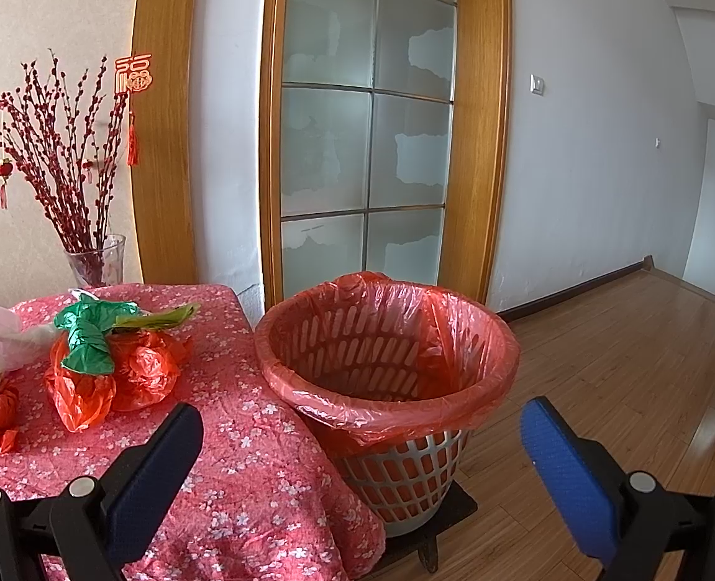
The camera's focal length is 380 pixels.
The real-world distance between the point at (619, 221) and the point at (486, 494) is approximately 2.37m.
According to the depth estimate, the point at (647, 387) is 1.40m from the camera.
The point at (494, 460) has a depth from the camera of 1.11m.
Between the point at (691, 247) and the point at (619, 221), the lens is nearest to the point at (619, 221).
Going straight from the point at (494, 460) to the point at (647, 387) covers 0.98m.
